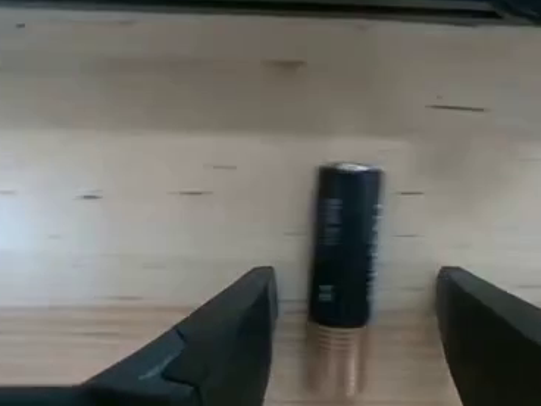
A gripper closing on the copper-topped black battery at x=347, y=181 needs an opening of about 1.3 centimeters.
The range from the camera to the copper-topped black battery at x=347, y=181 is 9.5 centimeters.
